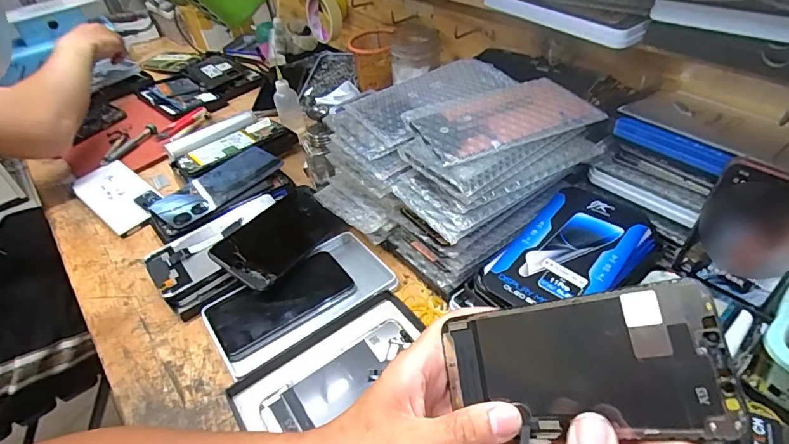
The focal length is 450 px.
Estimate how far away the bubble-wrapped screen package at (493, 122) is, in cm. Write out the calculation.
Opposite edges: (403, 116), (608, 116)
Physical span: about 19.7 cm
Apparent span = 608 - 403 = 205 px
Depth = focal length * physical span / apparent span = 450 * 19.7 / 205 = 43.2 cm
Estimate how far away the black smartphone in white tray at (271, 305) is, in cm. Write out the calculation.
Opposite edges: (216, 338), (343, 268)
Physical span: about 15.0 cm
Apparent span = sqrt((343 - 216)^2 + (338 - 268)^2) = 145 px
Depth = focal length * physical span / apparent span = 450 * 15.0 / 145 = 46.6 cm
